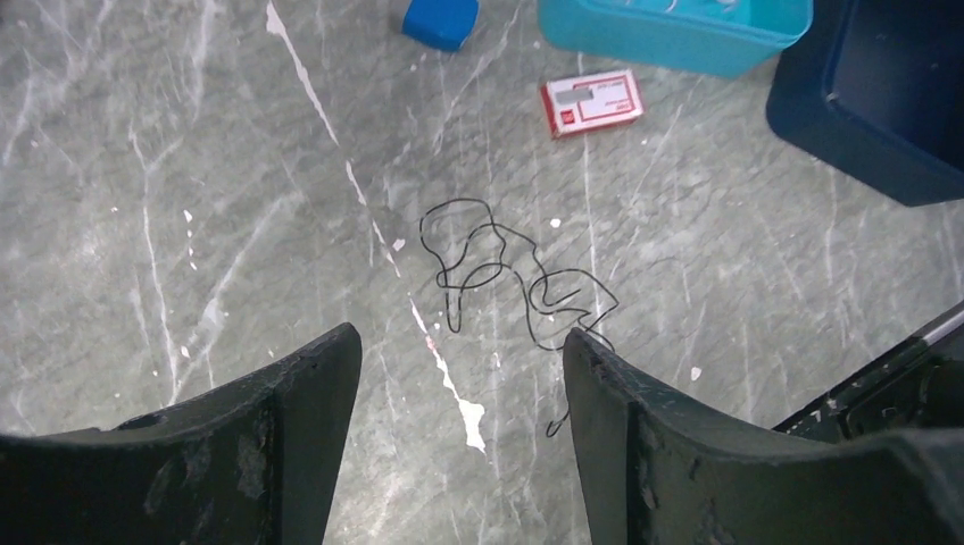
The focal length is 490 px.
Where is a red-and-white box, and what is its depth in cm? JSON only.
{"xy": [593, 102], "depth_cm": 34.8}
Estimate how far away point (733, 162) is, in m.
0.392
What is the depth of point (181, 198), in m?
0.297
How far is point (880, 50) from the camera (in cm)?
43.3
